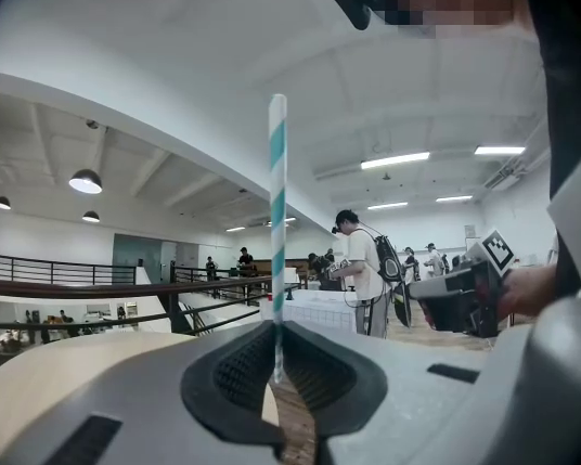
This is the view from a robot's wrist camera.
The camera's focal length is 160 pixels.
(1) How much greater is the camera distance to the point at (343, 117) than to the point at (196, 112) (metres)? Number only.
Solution: 1.38
(2) How far off is the point at (193, 118) from whoever took this picture (metres)? Number only.
Solution: 1.27
(3) What distance separates the point at (246, 155) from the camera (metres)? Number only.
Solution: 1.95
(4) Who's closer to the camera, the point at (235, 137) or the point at (293, 210)?
Solution: point at (235, 137)
(5) Find the distance between the point at (136, 206) and the camera. Report lengths in metres. Number only.
Solution: 4.72
